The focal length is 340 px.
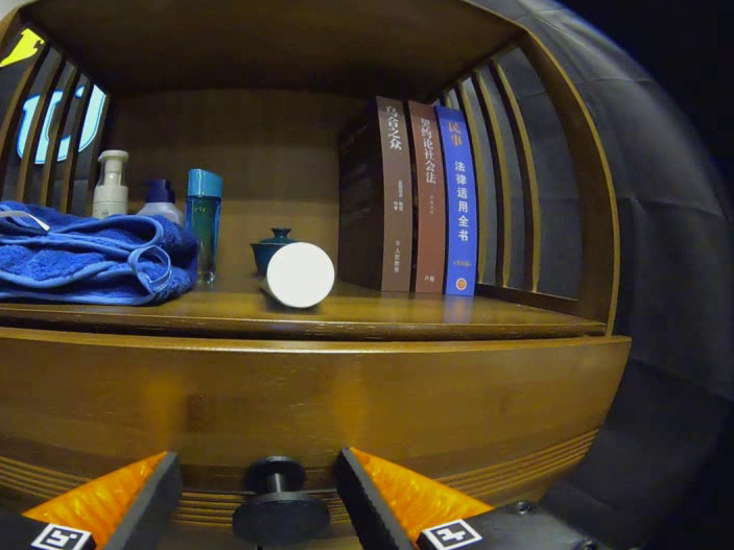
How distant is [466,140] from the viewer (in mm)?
385

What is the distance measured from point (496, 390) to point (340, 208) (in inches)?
15.48

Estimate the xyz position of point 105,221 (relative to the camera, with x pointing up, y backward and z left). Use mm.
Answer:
(47, -172, 162)

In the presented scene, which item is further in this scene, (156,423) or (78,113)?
(78,113)

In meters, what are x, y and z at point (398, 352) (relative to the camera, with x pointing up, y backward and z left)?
(-0.036, -0.139, -0.014)

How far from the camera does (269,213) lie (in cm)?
47.2

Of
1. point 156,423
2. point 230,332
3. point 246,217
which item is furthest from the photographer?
point 246,217

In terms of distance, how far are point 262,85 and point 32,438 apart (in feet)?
1.901

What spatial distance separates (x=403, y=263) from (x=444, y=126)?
20.3cm

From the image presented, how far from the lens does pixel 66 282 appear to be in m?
0.130

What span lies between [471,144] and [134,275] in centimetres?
40.7

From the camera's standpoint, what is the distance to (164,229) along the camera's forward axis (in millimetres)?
186

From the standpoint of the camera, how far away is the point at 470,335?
17.9 centimetres

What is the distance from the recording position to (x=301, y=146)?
0.486m

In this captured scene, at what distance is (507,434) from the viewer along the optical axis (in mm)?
167

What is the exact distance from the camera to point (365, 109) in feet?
1.273

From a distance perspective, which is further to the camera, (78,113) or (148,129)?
(148,129)

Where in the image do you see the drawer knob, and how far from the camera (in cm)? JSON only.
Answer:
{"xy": [280, 506], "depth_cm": 9.4}
